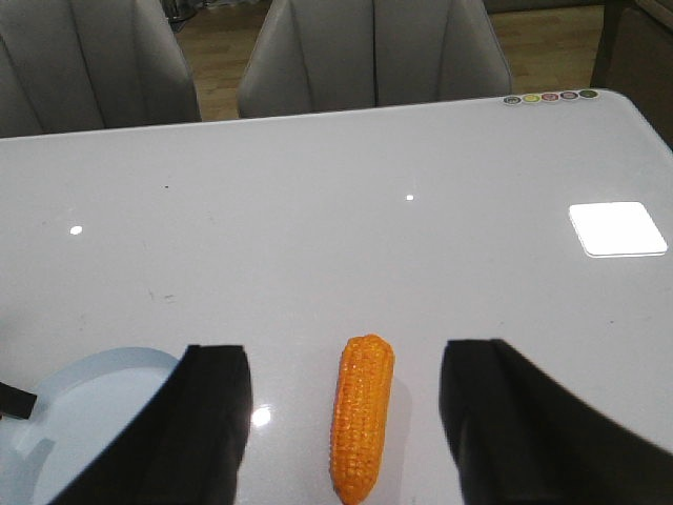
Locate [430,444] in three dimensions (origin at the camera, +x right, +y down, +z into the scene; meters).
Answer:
(0.078, 0.163, 0.416)

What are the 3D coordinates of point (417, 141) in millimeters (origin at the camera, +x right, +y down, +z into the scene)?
(124, -144, 754)

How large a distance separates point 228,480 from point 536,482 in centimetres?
5.0

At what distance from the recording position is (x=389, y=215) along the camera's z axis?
0.635 meters

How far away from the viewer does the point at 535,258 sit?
21.93 inches

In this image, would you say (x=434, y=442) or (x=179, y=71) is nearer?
(x=434, y=442)

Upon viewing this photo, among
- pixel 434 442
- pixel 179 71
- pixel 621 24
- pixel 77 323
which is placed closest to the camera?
pixel 434 442

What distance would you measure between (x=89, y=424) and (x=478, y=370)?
453 millimetres

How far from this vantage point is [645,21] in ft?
4.556

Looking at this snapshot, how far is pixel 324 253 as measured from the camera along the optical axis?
59.7 centimetres

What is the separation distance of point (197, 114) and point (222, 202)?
0.461 metres

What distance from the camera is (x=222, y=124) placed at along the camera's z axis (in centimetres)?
84.6

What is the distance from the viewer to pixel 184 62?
1.027 m

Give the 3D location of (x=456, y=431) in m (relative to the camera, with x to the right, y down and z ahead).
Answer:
(0.024, 0.037, 0.100)

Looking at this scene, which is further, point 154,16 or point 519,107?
point 154,16

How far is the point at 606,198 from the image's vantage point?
0.617m

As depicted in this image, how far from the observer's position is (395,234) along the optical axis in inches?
23.97

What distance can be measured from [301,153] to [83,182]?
1.047ft

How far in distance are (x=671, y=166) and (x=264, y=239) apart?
0.512m

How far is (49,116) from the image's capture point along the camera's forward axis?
1148mm

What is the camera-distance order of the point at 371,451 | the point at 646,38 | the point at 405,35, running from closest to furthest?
the point at 371,451 → the point at 405,35 → the point at 646,38

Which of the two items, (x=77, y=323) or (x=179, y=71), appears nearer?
(x=77, y=323)

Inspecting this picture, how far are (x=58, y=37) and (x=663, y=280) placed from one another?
3.833ft
